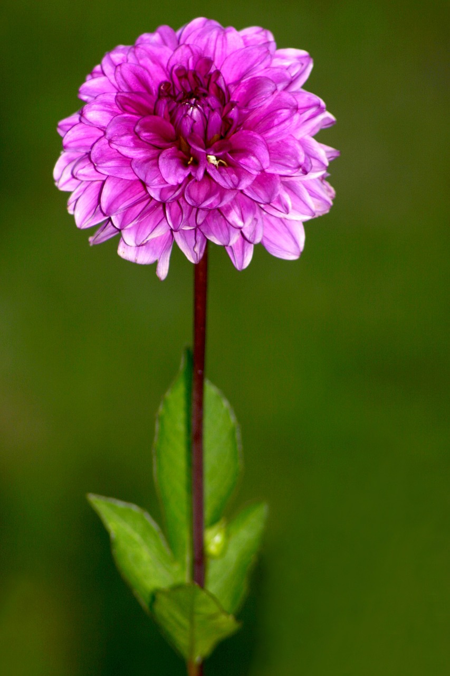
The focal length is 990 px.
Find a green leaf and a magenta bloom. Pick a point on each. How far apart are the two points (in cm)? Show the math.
Green leaf: at (180, 458), depth ≈ 39.8 cm
Magenta bloom: at (198, 146), depth ≈ 33.1 cm
Gap in the image plane ≈ 11.3 cm
Depth gap = 39.8 - 33.1 = 6.7 cm
Total distance = √(gap in the image plane² + depth gap²) = √(11.3² + 6.7²) = 13.1 cm
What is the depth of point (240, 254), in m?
0.34
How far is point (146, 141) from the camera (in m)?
0.33
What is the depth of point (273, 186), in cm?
32.7
